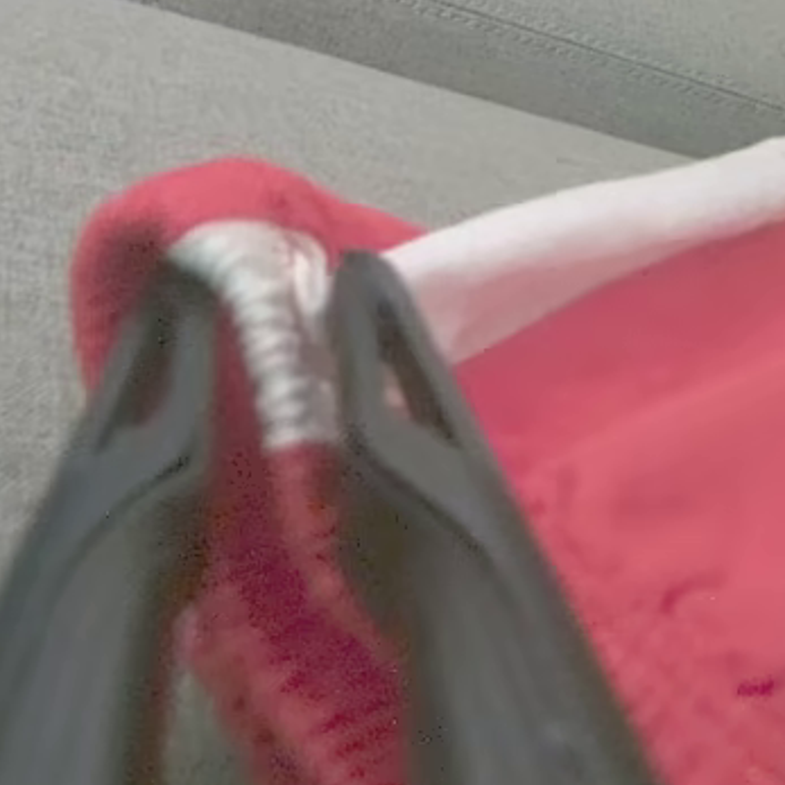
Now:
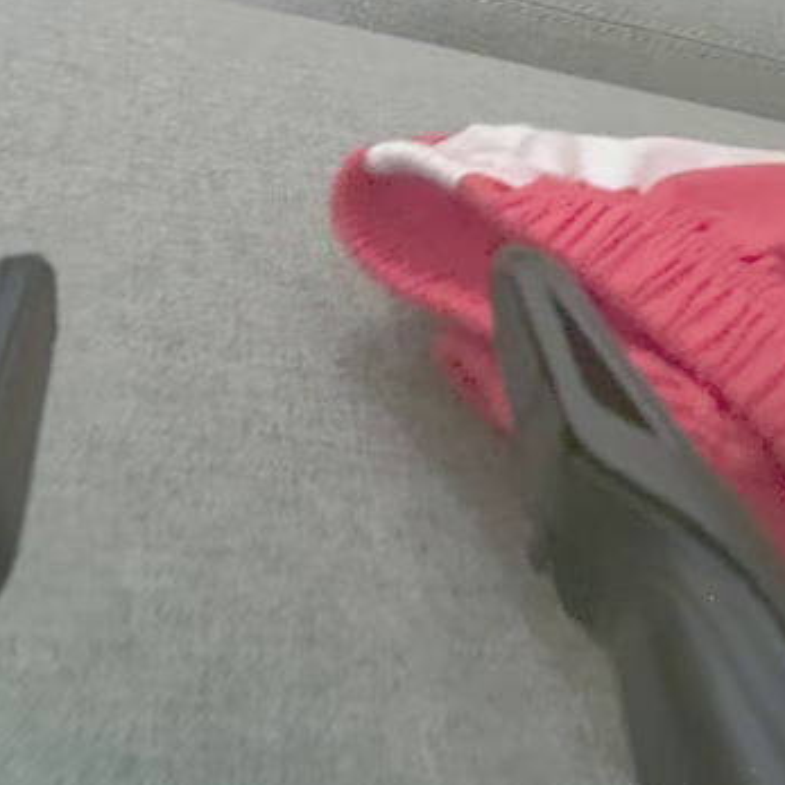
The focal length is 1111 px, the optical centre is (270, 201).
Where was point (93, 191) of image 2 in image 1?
out of view
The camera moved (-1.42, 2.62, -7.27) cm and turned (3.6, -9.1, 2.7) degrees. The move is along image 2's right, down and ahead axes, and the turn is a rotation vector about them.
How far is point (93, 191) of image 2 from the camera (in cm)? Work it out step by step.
Same point in image 1: out of view, so can't triangulate
Estimated depth ≈ 21.9 cm
